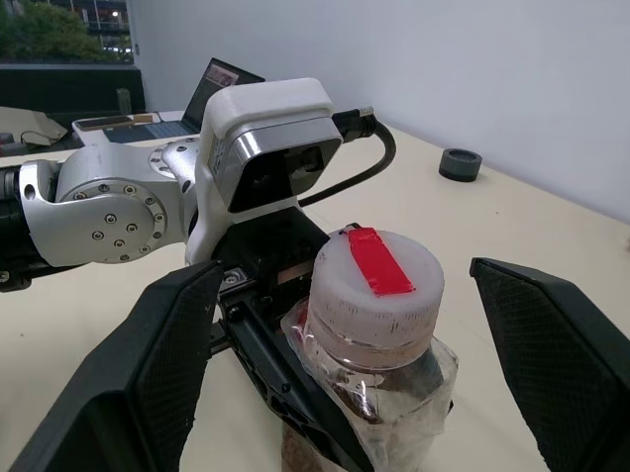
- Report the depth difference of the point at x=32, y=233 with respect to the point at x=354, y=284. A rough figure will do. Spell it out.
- ninety millimetres
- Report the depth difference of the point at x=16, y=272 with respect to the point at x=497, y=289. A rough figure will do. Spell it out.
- one hundred eighteen millimetres
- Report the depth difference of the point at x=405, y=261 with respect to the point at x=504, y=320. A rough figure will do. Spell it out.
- twenty-nine millimetres
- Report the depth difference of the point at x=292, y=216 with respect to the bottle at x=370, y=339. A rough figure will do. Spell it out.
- ninety-two millimetres
